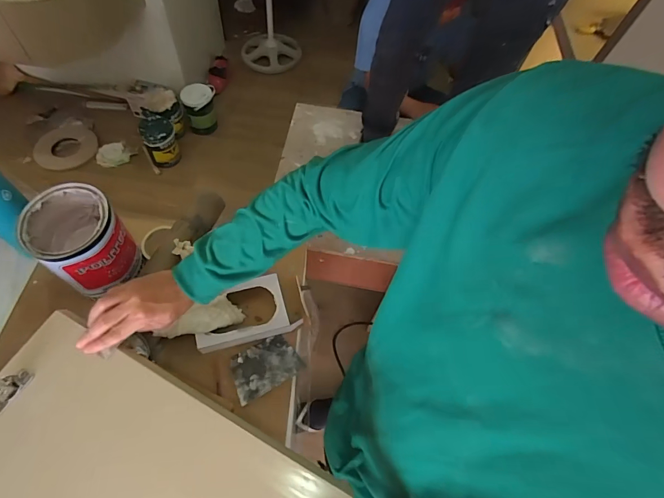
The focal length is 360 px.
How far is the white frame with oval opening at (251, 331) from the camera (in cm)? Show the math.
Edges: (196, 346), (303, 318)
True span ~ 23.0 cm
Apparent span = sqrt((303 - 196)**2 + (346 - 318)**2) = 111 px
Distance = focal length * true span / apparent span = 360 * 23.0 / 111 = 74.6 cm
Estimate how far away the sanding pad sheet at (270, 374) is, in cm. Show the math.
Edges: (234, 384), (295, 348)
True span ~ 14.1 cm
Apparent span = sqrt((295 - 234)**2 + (384 - 348)**2) = 71 px
Distance = focal length * true span / apparent span = 360 * 14.1 / 71 = 71.5 cm
